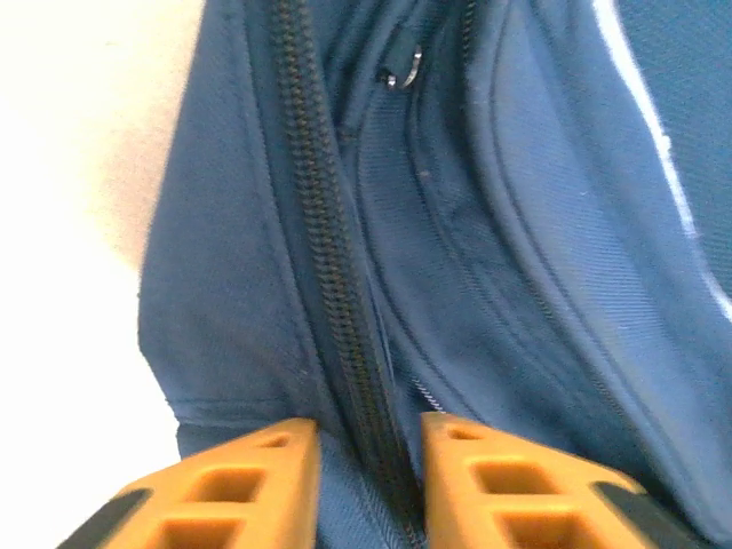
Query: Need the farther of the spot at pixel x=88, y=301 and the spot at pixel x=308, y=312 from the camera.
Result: The spot at pixel x=88, y=301
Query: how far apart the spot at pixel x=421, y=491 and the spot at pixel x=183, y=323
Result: Around 6.0 cm
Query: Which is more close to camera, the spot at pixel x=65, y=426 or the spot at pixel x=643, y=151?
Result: The spot at pixel x=643, y=151
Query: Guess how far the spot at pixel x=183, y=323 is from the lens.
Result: Around 9.5 cm
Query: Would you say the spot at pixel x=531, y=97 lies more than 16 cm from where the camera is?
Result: Nope
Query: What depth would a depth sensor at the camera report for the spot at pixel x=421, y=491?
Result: Around 8.6 cm
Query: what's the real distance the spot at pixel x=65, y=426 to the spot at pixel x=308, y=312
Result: Around 9.7 cm
